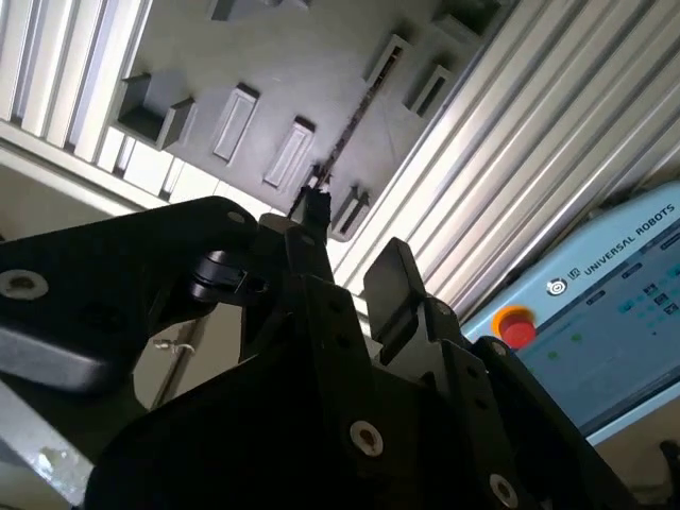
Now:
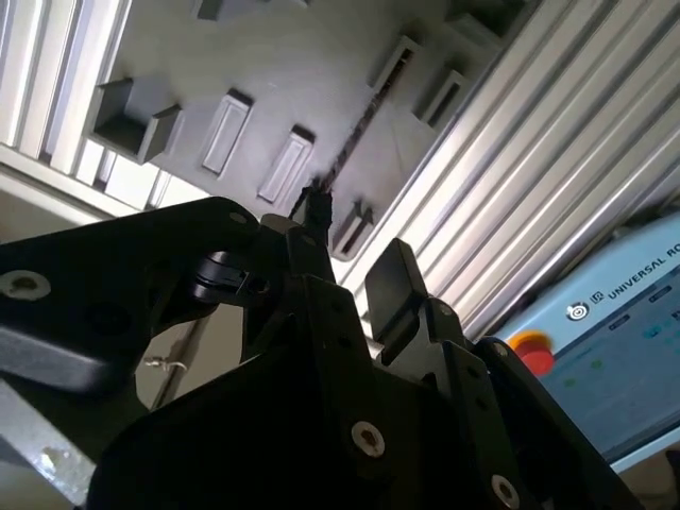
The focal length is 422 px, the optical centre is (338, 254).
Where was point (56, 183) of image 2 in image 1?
[79, 170]
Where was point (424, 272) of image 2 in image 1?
[416, 252]
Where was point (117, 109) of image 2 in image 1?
[137, 102]
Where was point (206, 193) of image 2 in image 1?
[216, 179]
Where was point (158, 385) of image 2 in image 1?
[166, 368]
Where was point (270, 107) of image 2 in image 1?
[274, 100]
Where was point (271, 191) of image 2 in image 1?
[275, 176]
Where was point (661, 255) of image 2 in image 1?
[631, 234]
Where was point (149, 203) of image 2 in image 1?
[163, 189]
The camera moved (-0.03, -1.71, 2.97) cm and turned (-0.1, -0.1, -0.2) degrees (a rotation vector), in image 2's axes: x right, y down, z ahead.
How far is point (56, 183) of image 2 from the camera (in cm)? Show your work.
In image 1: (79, 170)
Lens distortion: small
Corrected for the turn = (79, 170) rotated by (0.1, 0.1, 0.2) degrees = (80, 168)
Shift in x = 80 - 56 = 24 px
Pixels from centre = 80 - 338 = -258 px
Depth = (focal length × move right - pixels from centre × move ahead) / shift = (422 × (-0.03) - (-258) × 2.97) / 24 = (-12.66 - (-766.26)) / 24 = 753.6 / 24 = 31.4 cm
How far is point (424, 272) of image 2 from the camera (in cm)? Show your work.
In image 1: (416, 252)
Lens distortion: small
Corrected for the turn = (416, 252) rotated by (0.1, 0.1, 0.2) degrees = (417, 252)
Shift in y = 252 - 272 = -20 px
Pixels from centre = 252 - 254 = -2 px
Depth = (focal length × move down - pixels from centre × move ahead) / shift = (422 × (-1.71) - (-2) × 2.97) / (-20) = (-721.62 - (-5.94)) / (-20) = -715.68 / (-20) = 35.8 cm
